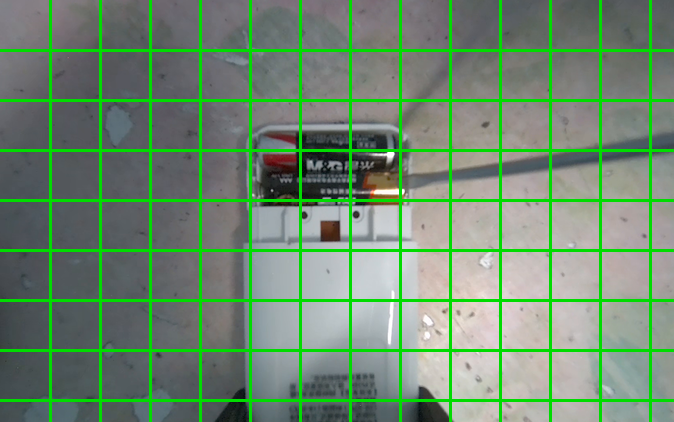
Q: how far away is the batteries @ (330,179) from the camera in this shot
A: ~94 mm
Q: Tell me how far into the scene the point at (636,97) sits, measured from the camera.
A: ~107 mm
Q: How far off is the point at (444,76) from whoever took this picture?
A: ~104 mm
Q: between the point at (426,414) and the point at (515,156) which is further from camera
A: the point at (515,156)
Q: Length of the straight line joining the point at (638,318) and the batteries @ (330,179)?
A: ~121 mm
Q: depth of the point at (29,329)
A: ~89 mm
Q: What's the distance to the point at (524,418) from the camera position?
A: ~95 mm
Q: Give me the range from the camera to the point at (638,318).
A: ~100 mm
